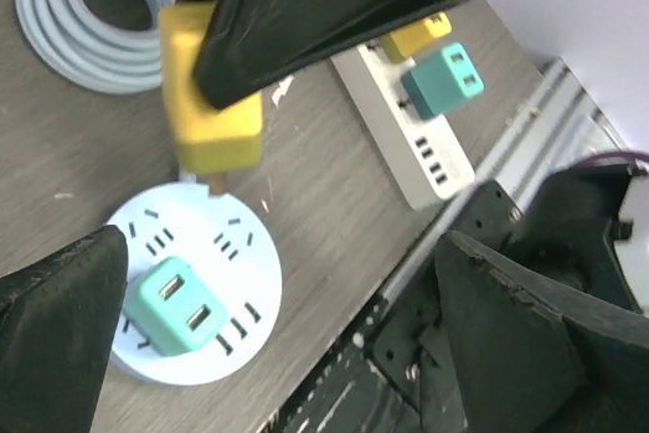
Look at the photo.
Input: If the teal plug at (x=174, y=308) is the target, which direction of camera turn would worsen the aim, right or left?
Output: right
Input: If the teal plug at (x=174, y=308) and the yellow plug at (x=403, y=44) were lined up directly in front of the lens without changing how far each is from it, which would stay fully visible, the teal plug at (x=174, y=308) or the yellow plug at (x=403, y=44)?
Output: the teal plug
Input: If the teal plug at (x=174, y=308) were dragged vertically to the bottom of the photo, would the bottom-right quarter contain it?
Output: no
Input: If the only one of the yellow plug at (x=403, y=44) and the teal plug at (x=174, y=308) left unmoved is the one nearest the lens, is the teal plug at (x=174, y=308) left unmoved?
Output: yes
